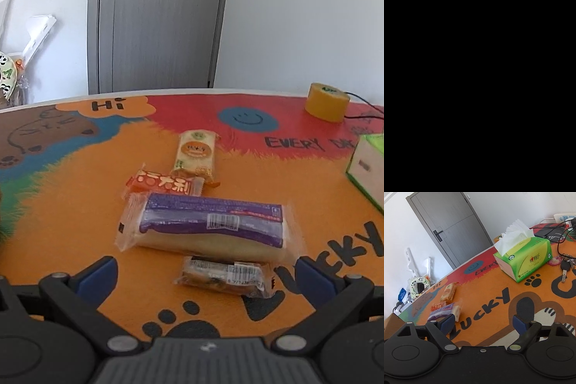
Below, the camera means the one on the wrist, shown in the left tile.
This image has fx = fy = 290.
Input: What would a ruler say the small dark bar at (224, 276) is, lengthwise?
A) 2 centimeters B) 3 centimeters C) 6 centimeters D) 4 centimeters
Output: C
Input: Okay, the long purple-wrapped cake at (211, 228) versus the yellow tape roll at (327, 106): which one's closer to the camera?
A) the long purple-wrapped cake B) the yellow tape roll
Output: A
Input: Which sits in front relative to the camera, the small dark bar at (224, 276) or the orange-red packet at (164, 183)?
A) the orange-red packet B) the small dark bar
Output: B
